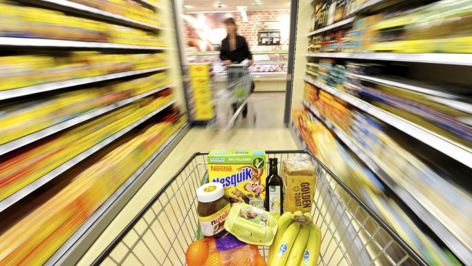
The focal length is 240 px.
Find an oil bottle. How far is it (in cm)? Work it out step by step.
Position in the image: (274, 190)
Endpoints: (273, 158), (275, 216)
Span in the image = sqrt((275 - 273)^2 + (216 - 158)^2) = 58 px
Actual span: about 23.4 cm
Distance = focal length * actual span / span in the image = 240 * 23.4 / 58 = 96.8 cm
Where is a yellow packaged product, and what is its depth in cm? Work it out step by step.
Position in the image: (240, 174)
Endpoints: (211, 150), (264, 196)
Span in the image = sqrt((264 - 211)^2 + (196 - 150)^2) = 70 px
Actual span: about 27.5 cm
Distance = focal length * actual span / span in the image = 240 * 27.5 / 70 = 94.3 cm
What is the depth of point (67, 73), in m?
1.322
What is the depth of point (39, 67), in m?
1.181
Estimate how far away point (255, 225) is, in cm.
80.3
